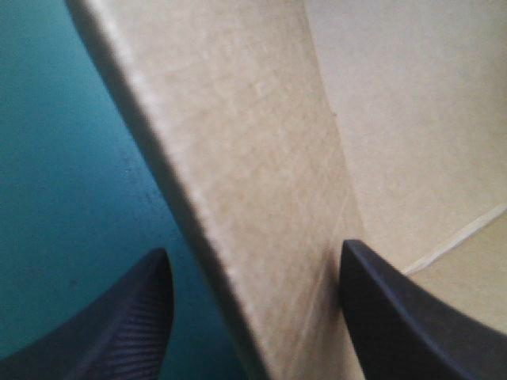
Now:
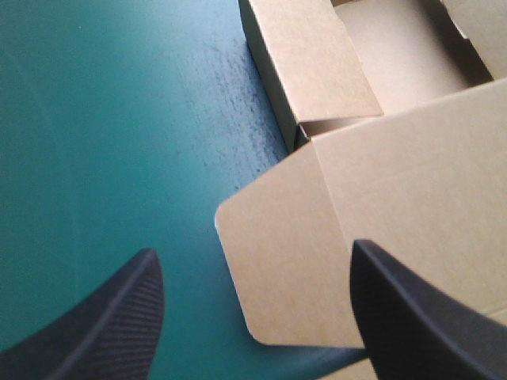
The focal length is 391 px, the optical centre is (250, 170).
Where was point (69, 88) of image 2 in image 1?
out of view
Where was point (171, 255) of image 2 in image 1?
out of view
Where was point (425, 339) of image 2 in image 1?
on the gripper
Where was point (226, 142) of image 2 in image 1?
hidden
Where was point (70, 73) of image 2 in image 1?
out of view
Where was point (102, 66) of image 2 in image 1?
out of view
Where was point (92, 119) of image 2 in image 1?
out of view
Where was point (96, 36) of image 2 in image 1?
out of view
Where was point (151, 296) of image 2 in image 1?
on the gripper
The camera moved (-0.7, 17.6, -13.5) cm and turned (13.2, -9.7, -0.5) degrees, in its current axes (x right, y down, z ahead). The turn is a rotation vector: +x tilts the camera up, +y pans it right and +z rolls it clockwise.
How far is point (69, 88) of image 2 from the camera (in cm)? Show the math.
Match in image 1: out of view, so can't triangulate
Depth: about 47.3 cm
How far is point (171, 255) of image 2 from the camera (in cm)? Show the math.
Match in image 1: out of view, so can't triangulate
Depth: about 39.1 cm
